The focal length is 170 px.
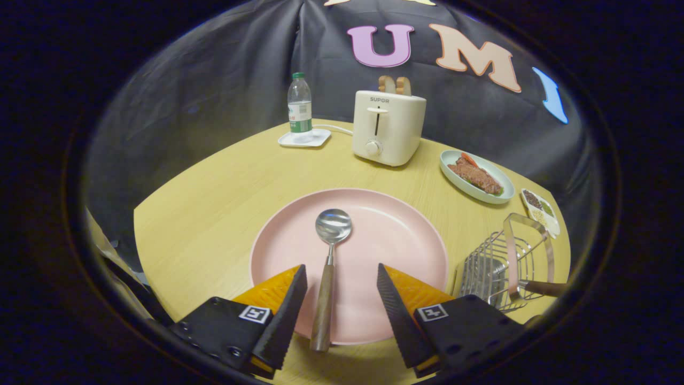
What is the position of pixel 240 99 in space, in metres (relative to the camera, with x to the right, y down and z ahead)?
(-0.505, -0.548, 0.584)

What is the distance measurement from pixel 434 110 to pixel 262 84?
2.661 ft

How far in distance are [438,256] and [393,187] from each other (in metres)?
0.168

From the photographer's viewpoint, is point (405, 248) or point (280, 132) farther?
point (280, 132)

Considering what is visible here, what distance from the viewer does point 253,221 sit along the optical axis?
229mm

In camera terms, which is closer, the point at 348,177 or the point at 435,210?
the point at 435,210

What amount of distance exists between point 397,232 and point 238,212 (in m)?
0.240

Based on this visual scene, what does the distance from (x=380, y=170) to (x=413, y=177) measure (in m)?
0.069

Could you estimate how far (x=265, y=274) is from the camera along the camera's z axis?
0.152 m

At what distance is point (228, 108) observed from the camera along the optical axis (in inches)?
22.17

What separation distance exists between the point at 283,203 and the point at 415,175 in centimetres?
26.0

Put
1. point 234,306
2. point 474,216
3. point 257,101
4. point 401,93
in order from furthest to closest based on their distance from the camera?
point 257,101
point 401,93
point 474,216
point 234,306

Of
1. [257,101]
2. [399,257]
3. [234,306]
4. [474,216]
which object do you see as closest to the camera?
[234,306]

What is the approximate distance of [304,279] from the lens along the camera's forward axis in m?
0.132

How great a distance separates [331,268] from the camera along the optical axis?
0.154 metres

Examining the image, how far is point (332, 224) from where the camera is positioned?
0.689 feet

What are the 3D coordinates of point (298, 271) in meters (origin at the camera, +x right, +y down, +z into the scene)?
(-0.039, 0.068, 0.128)

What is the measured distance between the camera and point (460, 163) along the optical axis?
34.8 cm

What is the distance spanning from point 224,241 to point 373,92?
14.94 inches

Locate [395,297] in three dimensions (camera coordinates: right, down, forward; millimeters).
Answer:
(31, 71, 91)

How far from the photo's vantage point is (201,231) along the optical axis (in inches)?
8.05

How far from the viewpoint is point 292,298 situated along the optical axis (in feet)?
0.311

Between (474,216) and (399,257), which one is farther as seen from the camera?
(474,216)
